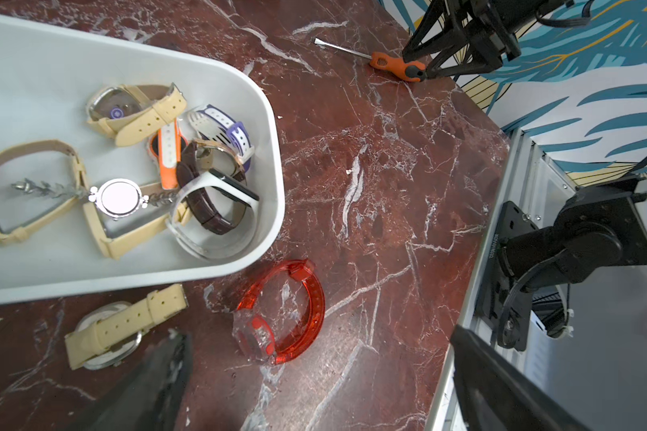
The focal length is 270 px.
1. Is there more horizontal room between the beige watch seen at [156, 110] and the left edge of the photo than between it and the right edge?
no
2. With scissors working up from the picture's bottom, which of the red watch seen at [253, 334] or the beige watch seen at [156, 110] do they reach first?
the red watch
